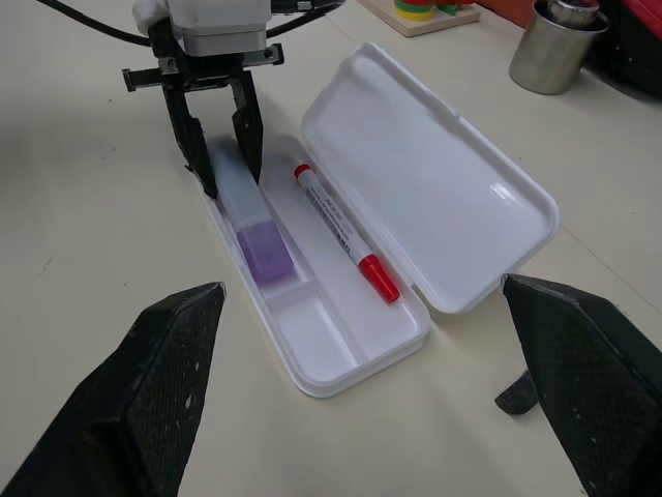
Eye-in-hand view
Query: Estimate how far from the lens point (501, 90) is.
Result: ~0.446 metres
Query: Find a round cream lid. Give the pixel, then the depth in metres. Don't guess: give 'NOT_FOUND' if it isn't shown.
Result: NOT_FOUND
Query: Where in the image do you see any lid, and how far from the camera (in metres)? Don't guess: give 'NOT_FOUND' if it isn't shown.
Result: (429, 170), 0.256 metres
